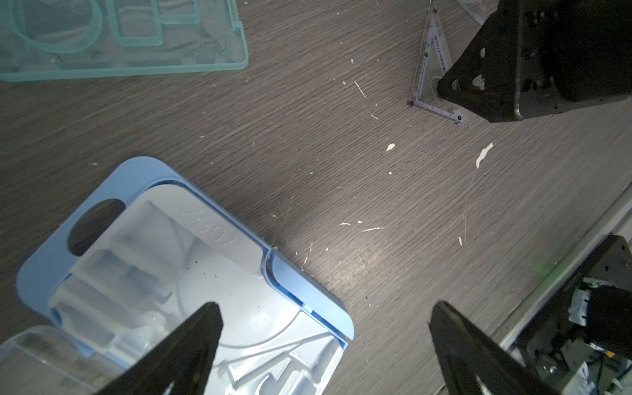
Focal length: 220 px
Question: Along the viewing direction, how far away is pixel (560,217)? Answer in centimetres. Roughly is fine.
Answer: 26 centimetres.

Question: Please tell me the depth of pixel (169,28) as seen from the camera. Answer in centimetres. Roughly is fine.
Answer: 16 centimetres.

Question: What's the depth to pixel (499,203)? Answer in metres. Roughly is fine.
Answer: 0.24 metres.

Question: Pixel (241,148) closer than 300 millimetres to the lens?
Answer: Yes.

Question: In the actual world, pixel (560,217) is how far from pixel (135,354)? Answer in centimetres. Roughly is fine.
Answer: 43 centimetres.

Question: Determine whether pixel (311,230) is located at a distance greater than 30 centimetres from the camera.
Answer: No.

